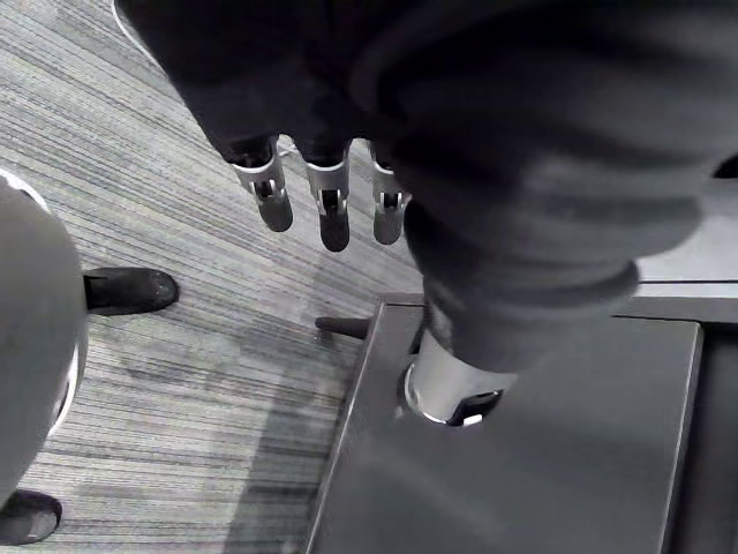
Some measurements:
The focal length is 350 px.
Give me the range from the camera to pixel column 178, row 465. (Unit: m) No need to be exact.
About 0.53 metres
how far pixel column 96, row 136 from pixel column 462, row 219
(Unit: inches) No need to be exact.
About 24 inches
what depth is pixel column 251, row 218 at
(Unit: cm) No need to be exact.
About 58 centimetres
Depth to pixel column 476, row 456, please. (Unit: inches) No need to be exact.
About 11 inches
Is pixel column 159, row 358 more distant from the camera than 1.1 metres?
No
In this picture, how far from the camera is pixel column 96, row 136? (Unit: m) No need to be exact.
About 0.48 metres
